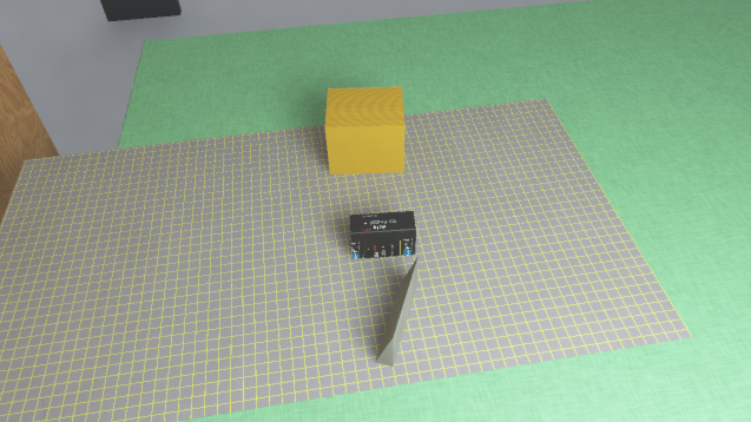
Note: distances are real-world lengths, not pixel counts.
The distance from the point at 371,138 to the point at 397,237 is 0.129 m.
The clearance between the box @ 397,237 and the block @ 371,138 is 0.099 m.
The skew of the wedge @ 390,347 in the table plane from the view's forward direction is 18°.
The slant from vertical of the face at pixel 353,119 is 90°.
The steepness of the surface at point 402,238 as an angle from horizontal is 90°.
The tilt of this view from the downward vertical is 43°.
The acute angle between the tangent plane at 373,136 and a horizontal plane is 90°.
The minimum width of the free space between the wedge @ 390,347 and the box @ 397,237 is 0.034 m.
